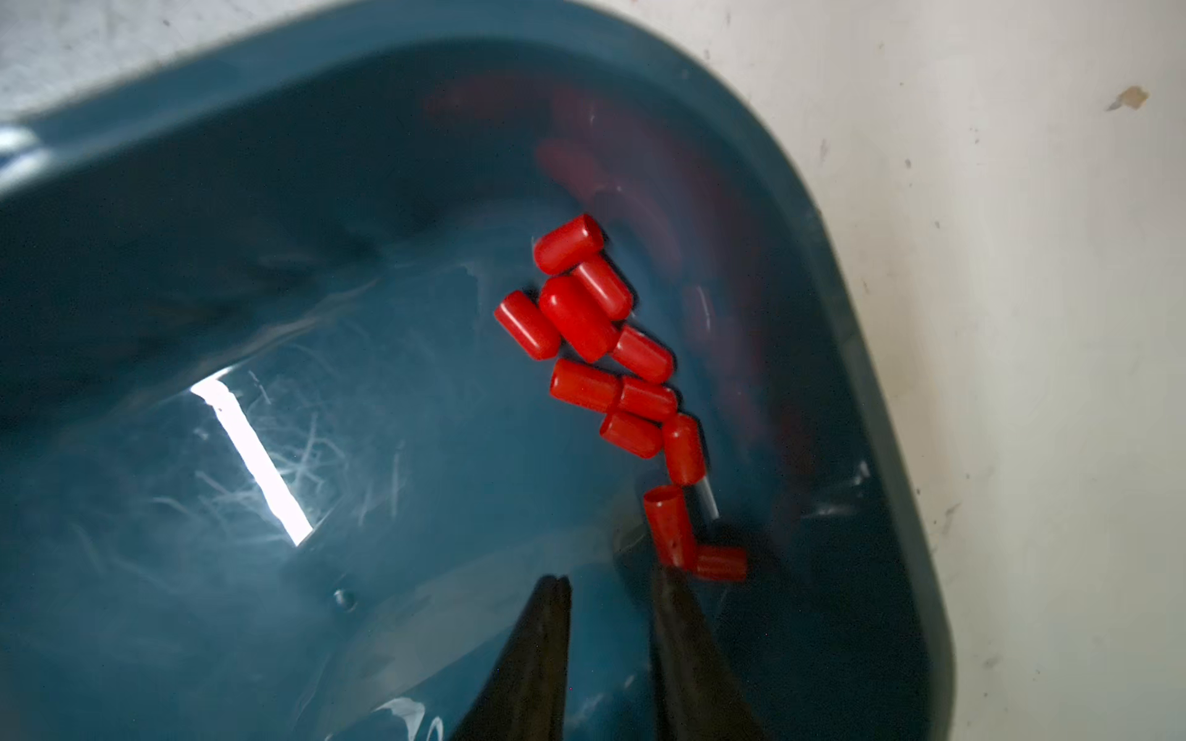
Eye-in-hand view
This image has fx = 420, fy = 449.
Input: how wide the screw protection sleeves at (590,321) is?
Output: 1.2 centimetres
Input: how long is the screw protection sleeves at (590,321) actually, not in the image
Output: 2.4 centimetres
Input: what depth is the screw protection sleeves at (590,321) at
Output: 11.2 centimetres
